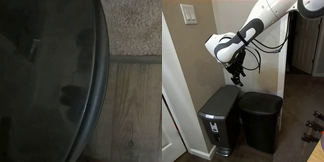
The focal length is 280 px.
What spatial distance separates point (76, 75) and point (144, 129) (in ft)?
2.057

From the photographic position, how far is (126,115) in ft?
3.371

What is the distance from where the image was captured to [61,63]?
457 millimetres

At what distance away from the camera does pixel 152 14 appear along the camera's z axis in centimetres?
104.0

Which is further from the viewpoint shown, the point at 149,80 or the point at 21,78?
the point at 149,80

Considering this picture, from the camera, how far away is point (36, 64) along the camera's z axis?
46.1 centimetres

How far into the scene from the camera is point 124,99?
1.035 metres

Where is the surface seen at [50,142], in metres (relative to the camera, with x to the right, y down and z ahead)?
(-0.049, 0.099, 0.452)

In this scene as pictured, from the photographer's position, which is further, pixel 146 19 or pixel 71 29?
pixel 146 19

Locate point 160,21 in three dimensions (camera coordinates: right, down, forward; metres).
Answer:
(0.262, -0.199, 1.033)

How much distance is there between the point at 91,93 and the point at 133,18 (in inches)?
26.14

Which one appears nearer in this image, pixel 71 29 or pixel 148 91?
pixel 71 29

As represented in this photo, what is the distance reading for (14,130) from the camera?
1.508 feet

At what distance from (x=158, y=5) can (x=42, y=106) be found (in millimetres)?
728

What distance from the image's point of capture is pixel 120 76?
3.429ft

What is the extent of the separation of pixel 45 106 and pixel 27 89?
41 mm

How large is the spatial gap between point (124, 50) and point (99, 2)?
0.586m

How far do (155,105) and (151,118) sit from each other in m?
0.046

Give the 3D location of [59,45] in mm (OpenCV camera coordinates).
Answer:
(-35, -56, 460)

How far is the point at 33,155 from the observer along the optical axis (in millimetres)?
455

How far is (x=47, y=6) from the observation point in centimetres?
47.4
